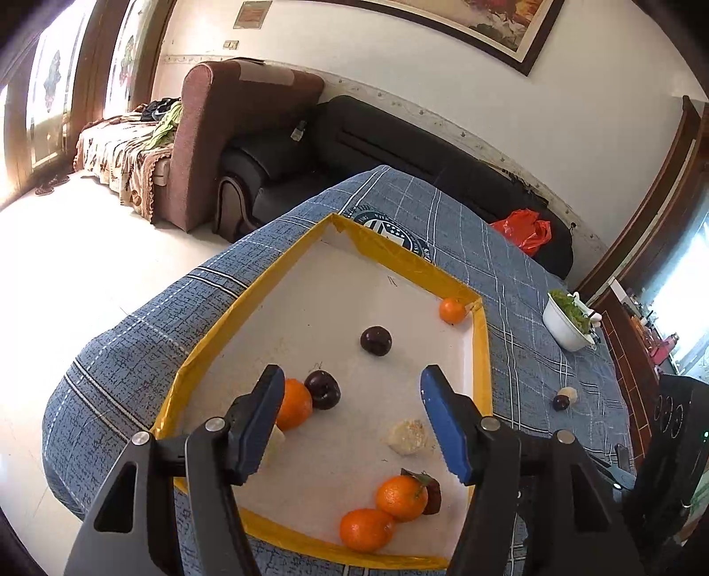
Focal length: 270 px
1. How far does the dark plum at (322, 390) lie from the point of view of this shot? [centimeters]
Roughly 18.7 centimeters from the viewpoint.
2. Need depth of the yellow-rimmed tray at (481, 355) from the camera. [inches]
The camera is 10.7 inches from the yellow-rimmed tray at (481, 355).
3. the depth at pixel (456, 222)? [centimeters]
61.6 centimeters from the camera.
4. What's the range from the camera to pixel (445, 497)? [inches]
Maybe 6.9 inches.
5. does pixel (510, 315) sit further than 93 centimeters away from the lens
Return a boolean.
false
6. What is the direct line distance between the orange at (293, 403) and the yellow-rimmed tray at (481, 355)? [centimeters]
I get 20.9 centimeters.
